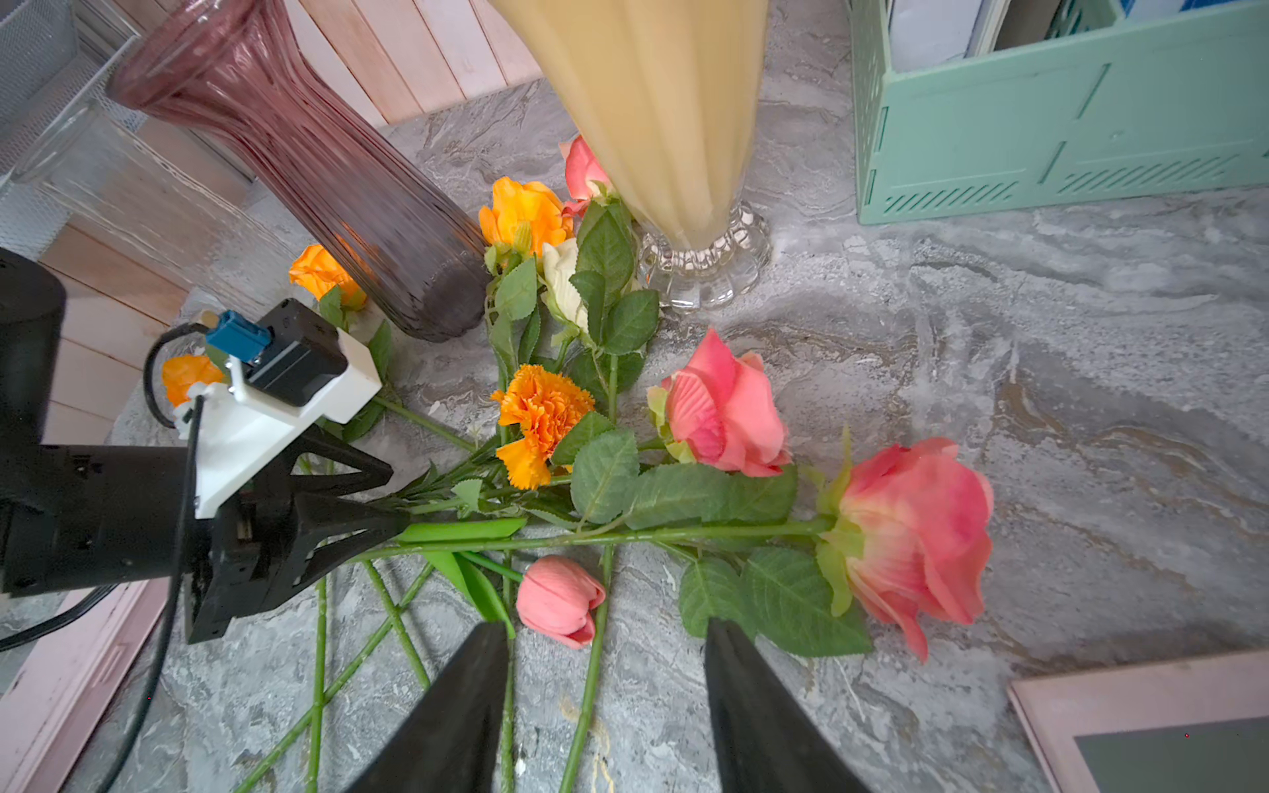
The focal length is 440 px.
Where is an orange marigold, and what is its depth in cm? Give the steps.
Location: (542, 418)
Edges: (505, 464), (559, 374)
Apparent span = √((559 - 505)² + (464 - 374)²) = 105 px
Physical span ≈ 5.7 cm
Depth = focal length · physical span / apparent span = 440 · 5.7 / 105 = 23.9 cm
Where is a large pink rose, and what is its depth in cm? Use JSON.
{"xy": [914, 535], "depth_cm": 15.3}
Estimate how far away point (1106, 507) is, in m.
0.191
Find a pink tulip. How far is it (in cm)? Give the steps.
Location: (560, 601)
Edges: (523, 580), (591, 614)
Apparent span = √((591 - 523)² + (614 - 580)²) = 76 px
Physical span ≈ 3.9 cm
Depth = focal length · physical span / apparent span = 440 · 3.9 / 76 = 22.6 cm
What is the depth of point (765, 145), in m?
0.344
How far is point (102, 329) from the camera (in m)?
0.553
